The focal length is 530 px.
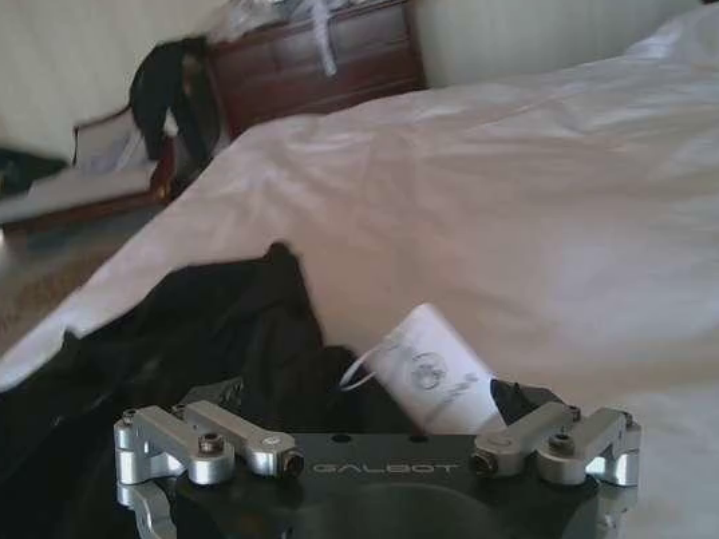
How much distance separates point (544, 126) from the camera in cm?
91.4

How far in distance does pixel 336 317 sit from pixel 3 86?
4.049 metres

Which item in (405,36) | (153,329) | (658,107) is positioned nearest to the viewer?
(153,329)

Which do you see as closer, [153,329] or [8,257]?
[153,329]

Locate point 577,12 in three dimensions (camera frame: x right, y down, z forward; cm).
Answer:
(125.7, -148.4, 304.0)

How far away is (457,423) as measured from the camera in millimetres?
326

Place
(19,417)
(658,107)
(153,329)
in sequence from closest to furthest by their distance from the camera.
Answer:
(19,417)
(153,329)
(658,107)

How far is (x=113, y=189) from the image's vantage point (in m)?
2.934

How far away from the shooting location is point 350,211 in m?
0.729

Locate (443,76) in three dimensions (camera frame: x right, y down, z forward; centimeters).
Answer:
(52.0, -119.2, 325.1)

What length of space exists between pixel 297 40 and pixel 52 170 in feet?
6.563

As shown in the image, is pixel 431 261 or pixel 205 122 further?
pixel 205 122

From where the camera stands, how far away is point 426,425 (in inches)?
13.12

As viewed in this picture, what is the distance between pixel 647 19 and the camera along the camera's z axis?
302.8cm

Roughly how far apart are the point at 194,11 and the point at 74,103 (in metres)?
1.088

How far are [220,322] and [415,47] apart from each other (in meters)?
2.610

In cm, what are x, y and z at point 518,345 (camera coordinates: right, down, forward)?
(12.4, 6.0, 41.4)

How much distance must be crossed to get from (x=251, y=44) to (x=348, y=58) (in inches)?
21.03

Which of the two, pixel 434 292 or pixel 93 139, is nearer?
pixel 434 292

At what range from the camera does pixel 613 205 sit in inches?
22.29

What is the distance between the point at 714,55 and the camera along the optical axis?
1033 millimetres

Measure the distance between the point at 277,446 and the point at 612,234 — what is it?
1.529 feet

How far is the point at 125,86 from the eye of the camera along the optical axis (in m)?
3.407
